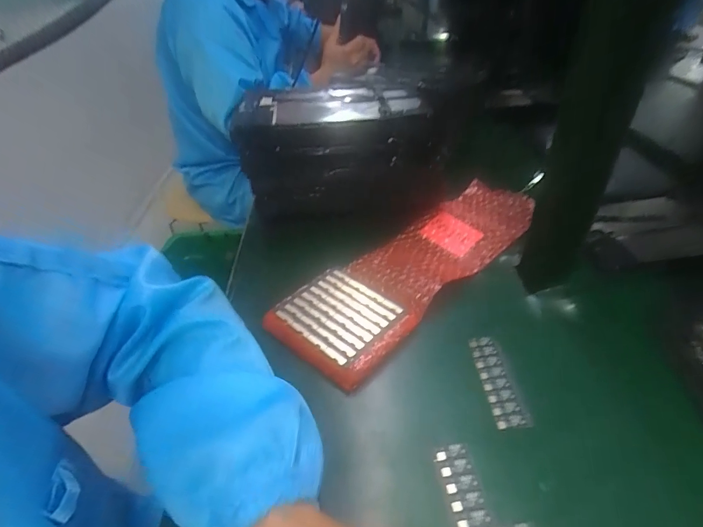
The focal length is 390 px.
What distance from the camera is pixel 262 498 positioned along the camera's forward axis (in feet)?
0.630

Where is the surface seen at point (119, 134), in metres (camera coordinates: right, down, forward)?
(-0.591, -0.330, 1.001)

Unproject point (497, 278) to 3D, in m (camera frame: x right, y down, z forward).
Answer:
(0.169, 0.018, 0.455)

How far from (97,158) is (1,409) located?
102.5 centimetres

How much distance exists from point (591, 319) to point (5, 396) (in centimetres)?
46.5

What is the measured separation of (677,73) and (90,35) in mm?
1700

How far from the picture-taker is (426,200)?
1.765 feet

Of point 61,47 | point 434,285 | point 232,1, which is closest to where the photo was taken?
point 434,285

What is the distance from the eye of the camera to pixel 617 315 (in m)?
0.394

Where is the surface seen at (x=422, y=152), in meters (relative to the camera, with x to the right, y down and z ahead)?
(0.090, -0.141, 0.501)

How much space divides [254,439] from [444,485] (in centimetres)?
16.4

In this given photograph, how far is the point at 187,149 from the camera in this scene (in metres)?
1.043

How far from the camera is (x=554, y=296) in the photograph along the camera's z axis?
42.3cm

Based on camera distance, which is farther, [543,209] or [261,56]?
[261,56]

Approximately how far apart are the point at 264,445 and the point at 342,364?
0.160 m

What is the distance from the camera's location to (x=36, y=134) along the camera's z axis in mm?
999

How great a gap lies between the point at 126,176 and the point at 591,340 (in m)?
1.117

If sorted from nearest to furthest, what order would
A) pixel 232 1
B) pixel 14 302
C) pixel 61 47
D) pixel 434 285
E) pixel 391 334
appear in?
pixel 14 302 < pixel 391 334 < pixel 434 285 < pixel 232 1 < pixel 61 47

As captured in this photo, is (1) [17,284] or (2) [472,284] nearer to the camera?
(1) [17,284]

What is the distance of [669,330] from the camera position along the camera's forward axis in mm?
369

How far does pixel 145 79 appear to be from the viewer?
36.05 inches

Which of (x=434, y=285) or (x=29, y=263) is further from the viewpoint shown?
(x=434, y=285)

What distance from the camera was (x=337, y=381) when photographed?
14.19 inches
